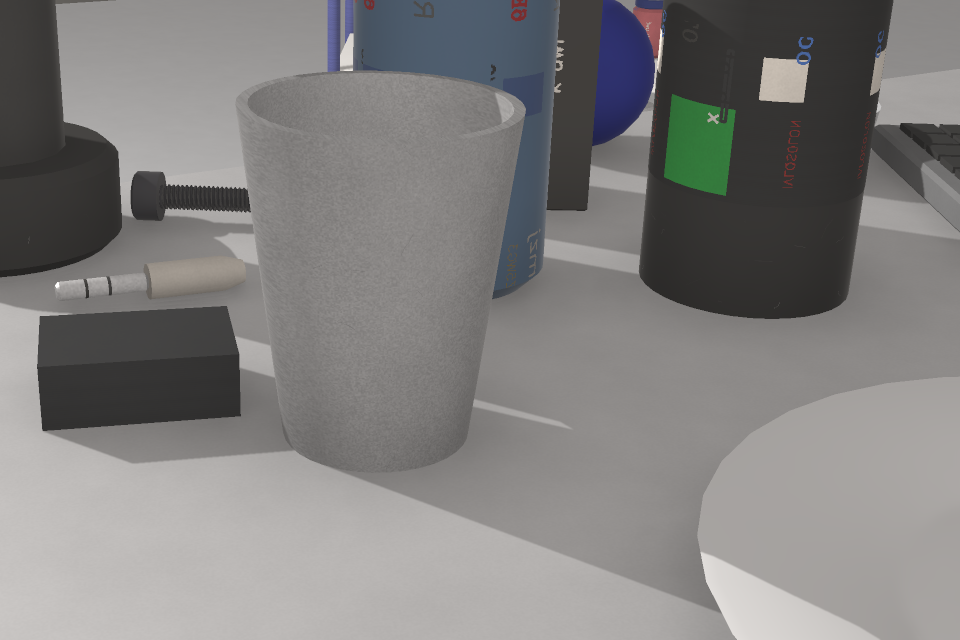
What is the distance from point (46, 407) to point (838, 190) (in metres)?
0.263

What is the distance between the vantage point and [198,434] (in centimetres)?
39.4

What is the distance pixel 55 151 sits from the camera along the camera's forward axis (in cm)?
51.2

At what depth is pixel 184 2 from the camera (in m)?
4.931

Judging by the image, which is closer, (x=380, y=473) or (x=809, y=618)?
(x=809, y=618)

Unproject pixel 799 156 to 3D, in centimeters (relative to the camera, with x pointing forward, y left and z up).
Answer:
(46.9, -10.5, 5.4)

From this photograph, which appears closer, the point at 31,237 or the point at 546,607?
the point at 546,607

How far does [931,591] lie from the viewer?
33.0 cm

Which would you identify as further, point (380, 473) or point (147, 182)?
point (147, 182)

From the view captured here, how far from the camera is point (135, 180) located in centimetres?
54.7

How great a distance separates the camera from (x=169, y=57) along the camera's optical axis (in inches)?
163.17

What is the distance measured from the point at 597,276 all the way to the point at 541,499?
0.167m

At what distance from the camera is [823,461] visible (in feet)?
1.214

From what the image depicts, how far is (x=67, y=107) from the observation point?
11.752 feet

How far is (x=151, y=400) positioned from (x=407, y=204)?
0.105m

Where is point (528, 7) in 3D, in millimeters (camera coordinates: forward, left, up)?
(456, -15, 99)
